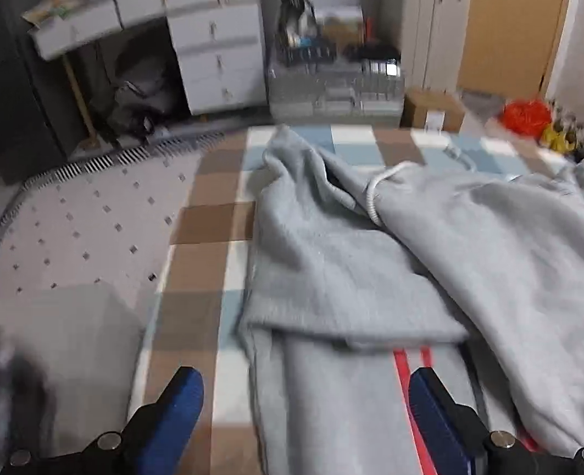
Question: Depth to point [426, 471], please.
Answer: 15.3 cm

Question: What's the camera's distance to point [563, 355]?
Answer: 19.6 cm

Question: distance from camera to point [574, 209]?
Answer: 26.3 cm

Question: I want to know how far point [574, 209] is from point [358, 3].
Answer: 145.6 cm

